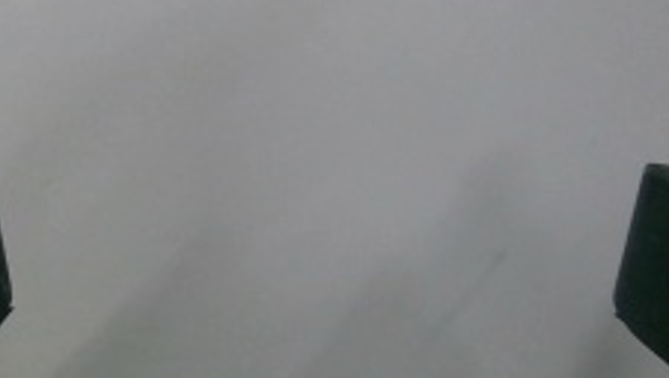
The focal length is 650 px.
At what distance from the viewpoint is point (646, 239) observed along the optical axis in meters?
0.093

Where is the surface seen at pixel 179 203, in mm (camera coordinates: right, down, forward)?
(-33, 3, 133)

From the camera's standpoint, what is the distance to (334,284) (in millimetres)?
127

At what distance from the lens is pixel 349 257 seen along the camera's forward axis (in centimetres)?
13.0

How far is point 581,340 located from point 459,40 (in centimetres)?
7.2

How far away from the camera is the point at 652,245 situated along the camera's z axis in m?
0.091

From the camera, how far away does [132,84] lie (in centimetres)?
14.5

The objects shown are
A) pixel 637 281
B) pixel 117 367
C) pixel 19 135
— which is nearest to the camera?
pixel 637 281

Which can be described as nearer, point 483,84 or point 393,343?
point 393,343

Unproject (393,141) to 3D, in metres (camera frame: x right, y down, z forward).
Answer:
(0.012, -0.010, 0.142)

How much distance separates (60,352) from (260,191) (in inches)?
1.99

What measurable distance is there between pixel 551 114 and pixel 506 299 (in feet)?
0.147

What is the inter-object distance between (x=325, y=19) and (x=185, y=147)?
1.85 inches

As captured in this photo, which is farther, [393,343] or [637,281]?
[393,343]

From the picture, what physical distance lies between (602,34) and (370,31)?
54 millimetres

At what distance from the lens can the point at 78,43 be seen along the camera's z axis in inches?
5.87

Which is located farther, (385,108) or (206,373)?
(385,108)

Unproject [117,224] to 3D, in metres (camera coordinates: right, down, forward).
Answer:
(-0.045, 0.007, 0.130)

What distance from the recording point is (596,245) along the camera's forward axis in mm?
135

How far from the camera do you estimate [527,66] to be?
153 millimetres

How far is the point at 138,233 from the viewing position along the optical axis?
12.9 cm

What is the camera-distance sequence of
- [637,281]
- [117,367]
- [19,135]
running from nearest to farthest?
1. [637,281]
2. [117,367]
3. [19,135]

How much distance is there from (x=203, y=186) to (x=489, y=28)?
0.077 meters
